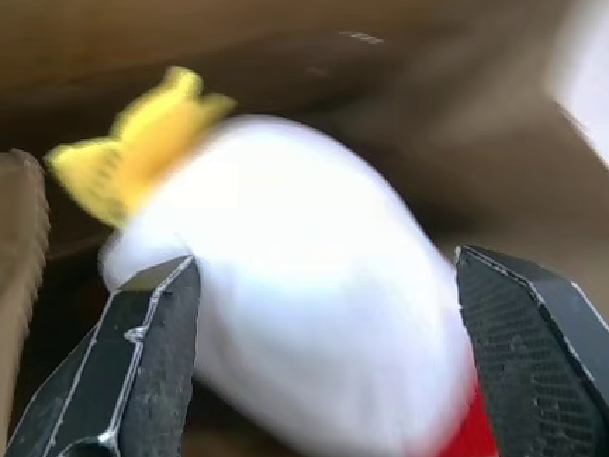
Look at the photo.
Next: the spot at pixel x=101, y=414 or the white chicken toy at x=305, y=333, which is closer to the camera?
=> The spot at pixel x=101, y=414.
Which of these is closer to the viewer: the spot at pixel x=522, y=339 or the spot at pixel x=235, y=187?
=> The spot at pixel x=522, y=339.
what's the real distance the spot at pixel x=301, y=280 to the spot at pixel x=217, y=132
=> 3.9 cm.
